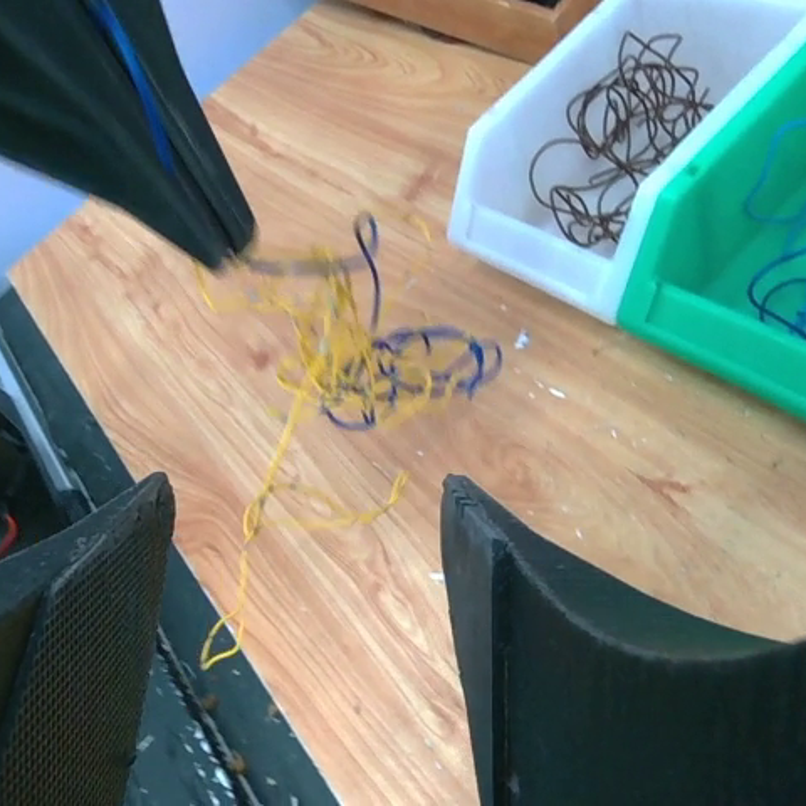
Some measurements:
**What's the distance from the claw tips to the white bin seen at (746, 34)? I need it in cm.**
The gap between the jaw tips and the white bin seen at (746, 34) is about 38 cm.

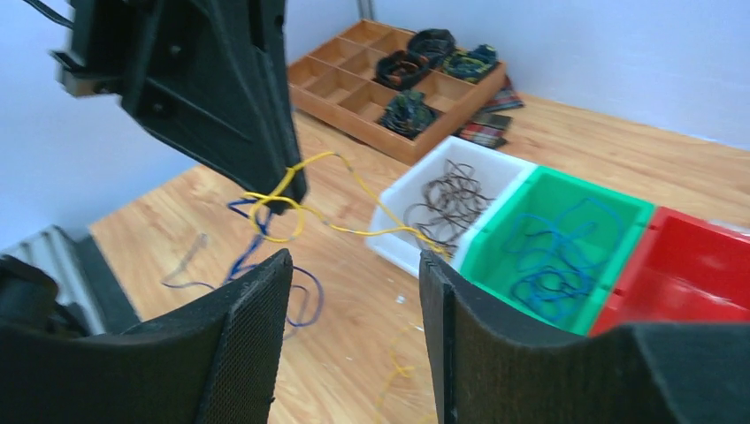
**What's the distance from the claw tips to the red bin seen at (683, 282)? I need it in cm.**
The gap between the jaw tips and the red bin seen at (683, 282) is about 40 cm.

